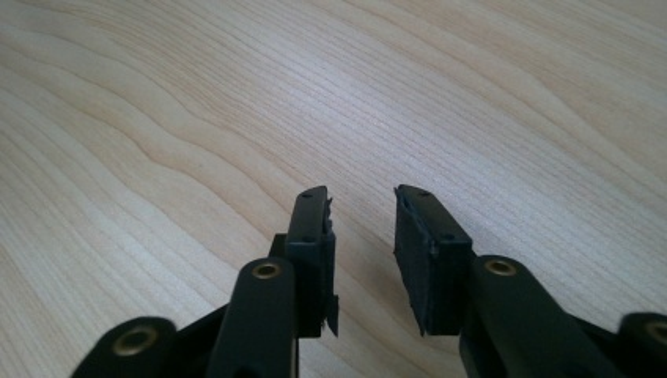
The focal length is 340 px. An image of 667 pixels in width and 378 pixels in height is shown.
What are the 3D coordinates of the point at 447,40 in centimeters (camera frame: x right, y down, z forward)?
(5.2, -6.8, 15.5)

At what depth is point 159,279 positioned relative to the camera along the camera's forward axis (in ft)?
0.439

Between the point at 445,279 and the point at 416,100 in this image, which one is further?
the point at 416,100

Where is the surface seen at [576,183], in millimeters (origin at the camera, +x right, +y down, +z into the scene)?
(92, -2, 128)

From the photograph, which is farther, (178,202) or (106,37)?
(106,37)

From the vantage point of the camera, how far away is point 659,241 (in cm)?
11.8

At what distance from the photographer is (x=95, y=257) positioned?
0.460 ft

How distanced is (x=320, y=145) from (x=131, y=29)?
0.128 metres

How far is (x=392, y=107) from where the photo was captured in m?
0.147

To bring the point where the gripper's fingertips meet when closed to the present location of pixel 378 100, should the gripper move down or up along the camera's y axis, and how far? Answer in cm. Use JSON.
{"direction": "up", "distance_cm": 4.5}

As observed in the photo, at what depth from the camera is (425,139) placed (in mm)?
141

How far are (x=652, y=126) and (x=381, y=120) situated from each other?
0.340 ft

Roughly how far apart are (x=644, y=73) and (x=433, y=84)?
8.3 centimetres

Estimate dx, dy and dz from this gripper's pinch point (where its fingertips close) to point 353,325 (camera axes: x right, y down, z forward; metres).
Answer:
(-0.002, 0.042, 0.008)

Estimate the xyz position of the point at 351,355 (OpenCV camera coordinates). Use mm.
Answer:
(6, 57, 118)

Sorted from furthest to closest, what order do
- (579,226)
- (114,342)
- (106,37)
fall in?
(106,37) > (579,226) > (114,342)

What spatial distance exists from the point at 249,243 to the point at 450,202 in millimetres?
80

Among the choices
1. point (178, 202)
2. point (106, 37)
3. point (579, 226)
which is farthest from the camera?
point (106, 37)

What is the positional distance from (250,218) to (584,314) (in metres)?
0.123

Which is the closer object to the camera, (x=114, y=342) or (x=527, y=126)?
(x=114, y=342)

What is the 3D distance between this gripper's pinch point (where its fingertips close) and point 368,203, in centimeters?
2.3

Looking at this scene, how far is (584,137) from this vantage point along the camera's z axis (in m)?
0.133

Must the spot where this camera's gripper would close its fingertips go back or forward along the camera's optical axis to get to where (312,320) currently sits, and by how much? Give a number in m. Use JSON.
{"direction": "back", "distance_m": 0.040}

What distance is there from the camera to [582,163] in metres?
0.130

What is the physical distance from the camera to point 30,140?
16.5cm

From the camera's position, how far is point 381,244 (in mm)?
129
